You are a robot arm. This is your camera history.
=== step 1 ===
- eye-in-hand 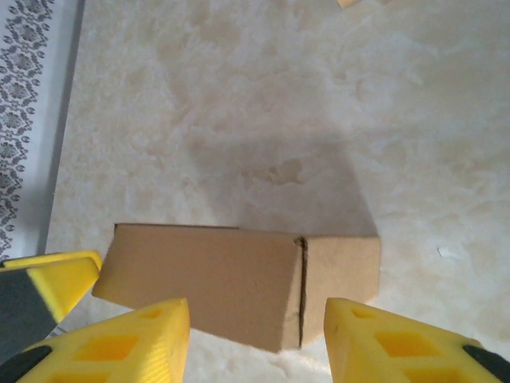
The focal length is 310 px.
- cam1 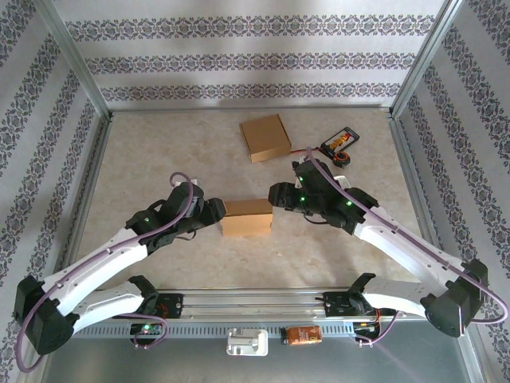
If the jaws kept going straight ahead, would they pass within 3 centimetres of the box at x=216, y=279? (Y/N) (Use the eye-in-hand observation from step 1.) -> N
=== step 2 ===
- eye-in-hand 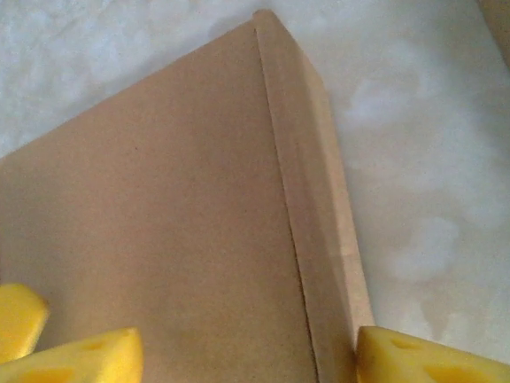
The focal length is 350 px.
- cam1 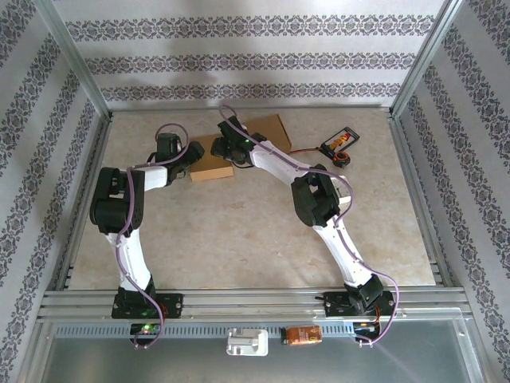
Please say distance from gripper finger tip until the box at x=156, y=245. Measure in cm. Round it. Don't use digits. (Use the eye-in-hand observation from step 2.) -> four centimetres
